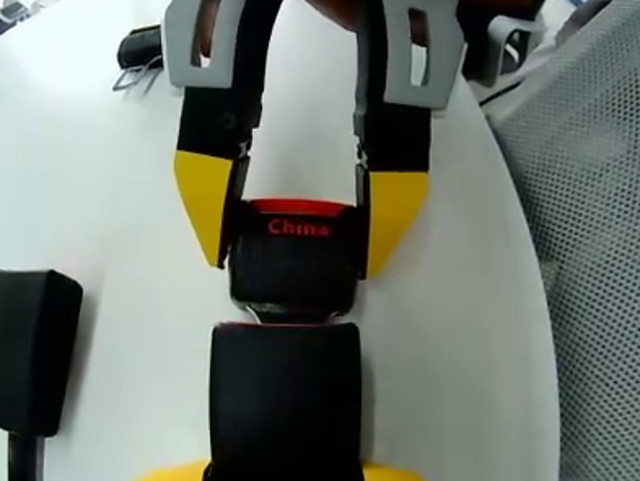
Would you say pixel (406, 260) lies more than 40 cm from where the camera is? no
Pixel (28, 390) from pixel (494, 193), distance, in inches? 9.7 in
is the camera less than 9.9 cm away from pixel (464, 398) no
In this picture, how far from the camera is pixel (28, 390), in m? 0.090 m
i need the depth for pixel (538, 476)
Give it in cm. 10.9 cm
